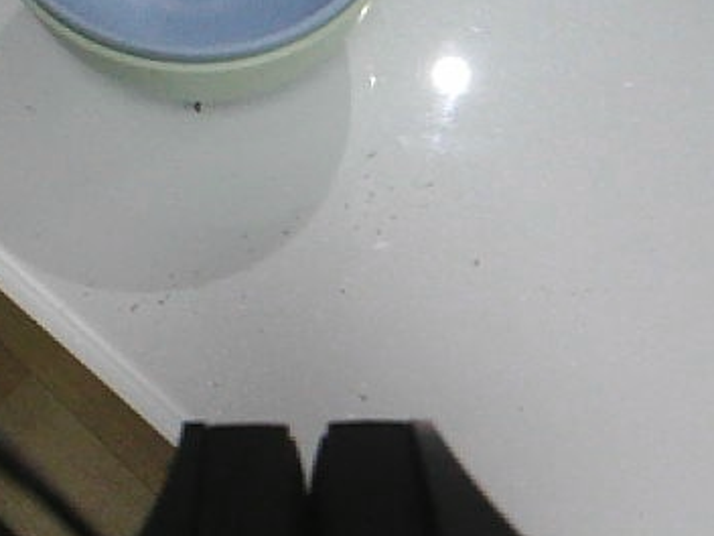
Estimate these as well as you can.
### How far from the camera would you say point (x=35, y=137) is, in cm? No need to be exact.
Point (x=35, y=137) sits about 34 cm away.

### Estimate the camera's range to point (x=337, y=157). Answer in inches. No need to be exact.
Depth: 14 in.

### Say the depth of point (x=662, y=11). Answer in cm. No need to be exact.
38 cm, roughly.

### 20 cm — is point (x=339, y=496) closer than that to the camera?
yep

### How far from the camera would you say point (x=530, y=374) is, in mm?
About 330 mm from the camera.

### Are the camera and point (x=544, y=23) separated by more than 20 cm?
yep

